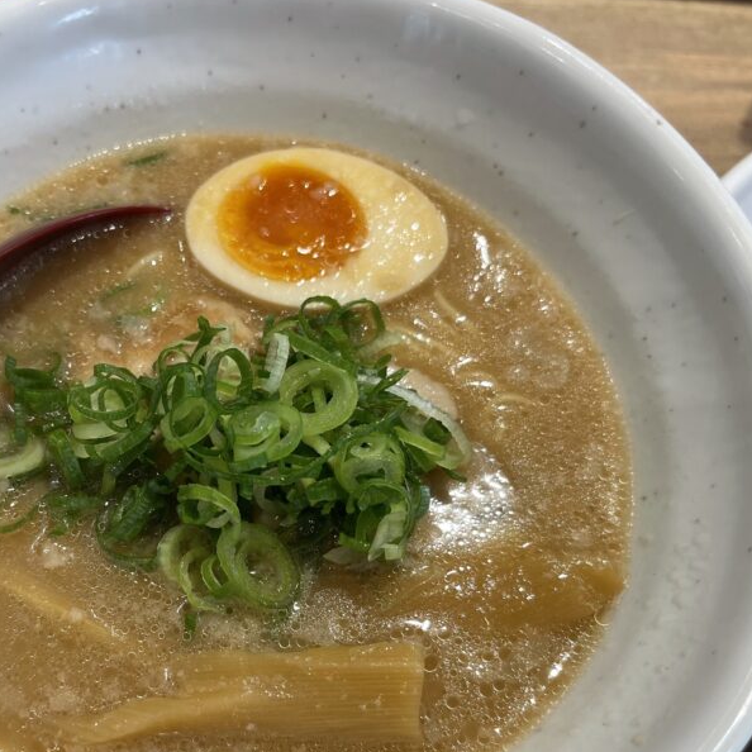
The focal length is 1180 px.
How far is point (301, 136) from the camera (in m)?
0.265
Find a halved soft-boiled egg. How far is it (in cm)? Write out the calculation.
Position in the image: (314, 229)
Edges: (185, 218), (447, 237)
Span in the image = sqrt((447 - 185)^2 + (237 - 218)^2) = 263 px
True span ≈ 5.6 cm
Distance = focal length * true span / span in the image = 1180 * 5.6 / 263 = 25.1 cm
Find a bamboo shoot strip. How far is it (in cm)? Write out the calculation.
Position in the image: (279, 696)
Edges: (61, 723), (420, 684)
Span in the image = sqrt((420 - 61)^2 + (723 - 684)^2) = 361 px
True span ≈ 6.3 cm
Distance = focal length * true span / span in the image = 1180 * 6.3 / 361 = 20.6 cm
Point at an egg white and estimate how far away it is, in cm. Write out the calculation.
Position in the image: (363, 270)
Edges: (185, 220), (447, 237)
Span in the image = sqrt((447 - 185)^2 + (237 - 220)^2) = 263 px
True span ≈ 5.6 cm
Distance = focal length * true span / span in the image = 1180 * 5.6 / 263 = 25.1 cm
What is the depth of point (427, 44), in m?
0.239
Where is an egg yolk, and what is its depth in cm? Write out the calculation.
Position in the image: (290, 223)
Edges: (217, 219), (366, 225)
Span in the image = sqrt((366 - 217)^2 + (225 - 219)^2) = 149 px
True span ≈ 3.2 cm
Distance = focal length * true span / span in the image = 1180 * 3.2 / 149 = 25.3 cm
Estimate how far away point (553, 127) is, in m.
0.234
